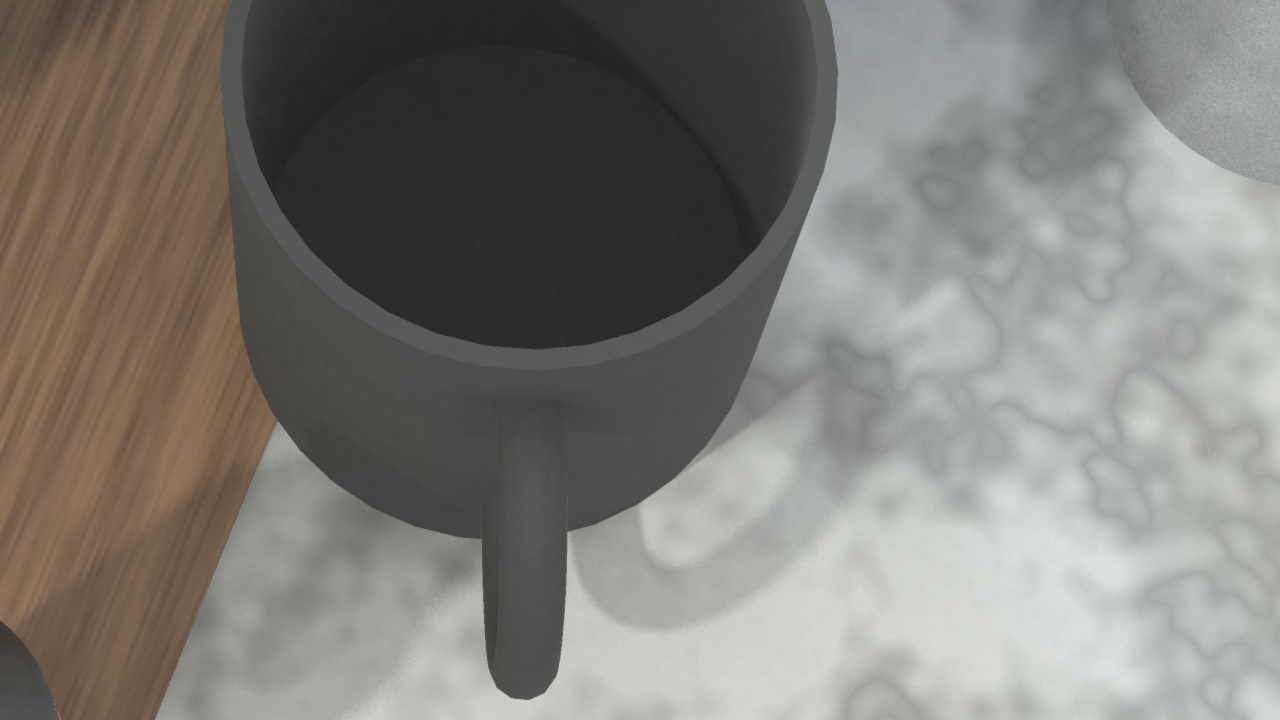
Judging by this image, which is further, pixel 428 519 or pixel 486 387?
pixel 428 519

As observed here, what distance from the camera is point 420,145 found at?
692 millimetres

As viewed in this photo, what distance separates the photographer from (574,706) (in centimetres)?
67.4

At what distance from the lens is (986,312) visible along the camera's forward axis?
2.285 ft

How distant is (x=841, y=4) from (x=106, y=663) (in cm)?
17.0

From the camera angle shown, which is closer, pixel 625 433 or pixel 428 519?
pixel 625 433

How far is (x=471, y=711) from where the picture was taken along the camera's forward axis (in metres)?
0.672

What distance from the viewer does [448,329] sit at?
2.244ft

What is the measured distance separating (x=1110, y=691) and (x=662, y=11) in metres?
0.136

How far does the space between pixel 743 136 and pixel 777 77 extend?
40mm

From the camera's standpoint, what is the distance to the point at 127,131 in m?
0.693

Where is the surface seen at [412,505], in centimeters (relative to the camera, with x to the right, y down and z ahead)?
(-3.7, 2.4, 66.5)

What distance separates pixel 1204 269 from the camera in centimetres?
70.1

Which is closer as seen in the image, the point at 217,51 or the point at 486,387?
the point at 486,387

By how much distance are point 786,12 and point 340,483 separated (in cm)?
12.4

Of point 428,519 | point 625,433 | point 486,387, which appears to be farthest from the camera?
point 428,519

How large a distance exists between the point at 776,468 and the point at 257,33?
13.2cm

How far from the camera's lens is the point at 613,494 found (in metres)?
0.664

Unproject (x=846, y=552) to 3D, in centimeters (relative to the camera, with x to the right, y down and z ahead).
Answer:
(3.4, 3.2, 68.4)

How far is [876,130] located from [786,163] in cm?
7.8

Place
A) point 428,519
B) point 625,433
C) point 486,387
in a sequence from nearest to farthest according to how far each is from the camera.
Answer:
1. point 486,387
2. point 625,433
3. point 428,519

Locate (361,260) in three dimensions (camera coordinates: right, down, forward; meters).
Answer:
(-0.047, -0.017, 0.686)

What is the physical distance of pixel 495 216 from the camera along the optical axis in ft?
2.263
